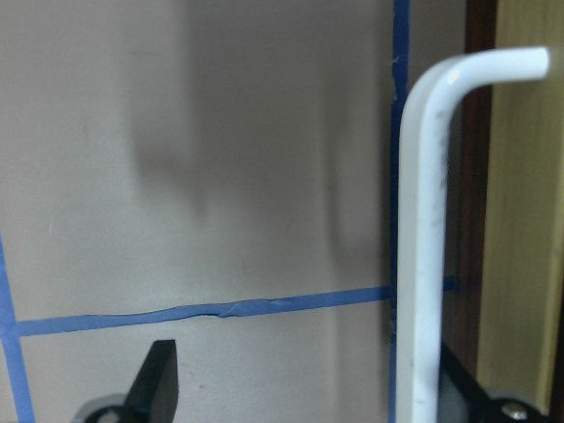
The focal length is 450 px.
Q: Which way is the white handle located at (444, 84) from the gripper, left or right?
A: right
